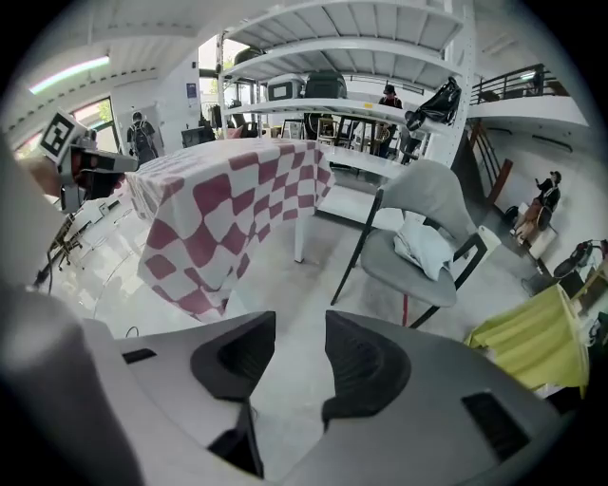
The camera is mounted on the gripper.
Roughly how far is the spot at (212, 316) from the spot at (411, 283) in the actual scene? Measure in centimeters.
~64.9 centimeters
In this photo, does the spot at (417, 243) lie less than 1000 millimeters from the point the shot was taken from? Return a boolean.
True
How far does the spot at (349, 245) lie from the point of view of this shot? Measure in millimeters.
~1188 millimeters
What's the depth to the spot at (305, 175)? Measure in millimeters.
~554 millimeters
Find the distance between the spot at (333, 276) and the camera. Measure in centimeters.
~96.9 centimeters
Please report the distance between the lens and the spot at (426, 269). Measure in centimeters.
~42.0 centimeters
